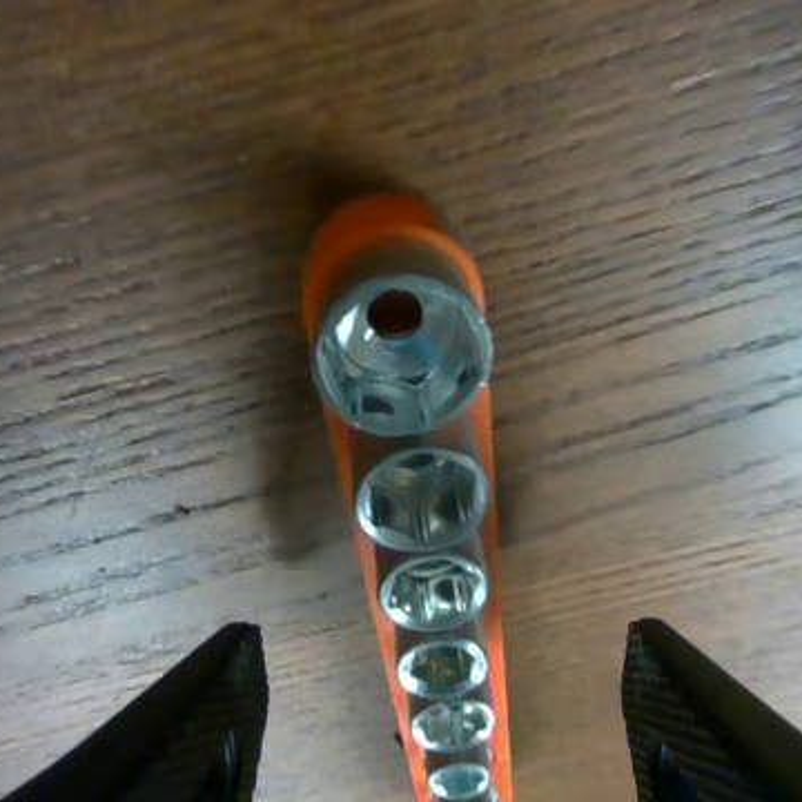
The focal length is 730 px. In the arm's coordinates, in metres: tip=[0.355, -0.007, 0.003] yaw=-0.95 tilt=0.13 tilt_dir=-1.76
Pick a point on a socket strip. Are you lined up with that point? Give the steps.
Socket strip: at (382, 235)
Spot straight below the gripper: (443, 658)
Gap right in the image ≈ -0.006 m
Gap up in the image ≈ 0.056 m
Image right, in the arm's axes = (cos(yaw), sin(yaw)) = (cos(-0.95), sin(-0.95)) = (0.582, -0.813)
Image up, in the arm's axes = (-sin(yaw), cos(yaw)) = (0.813, 0.582)
Move = gap right · image right + gap up · image up = -0.006 · (0.582, -0.813) + 0.056 · (0.813, 0.582) = (0.042, 0.037) m
Target = tip + move = (0.355, -0.007) + (0.042, 0.037) = (0.397, 0.030) m
Length of the move = √(0.042² + 0.037²) = 0.056 m
Lined up (within 0.02 m)? 0.056 ≥ 0.02, so no
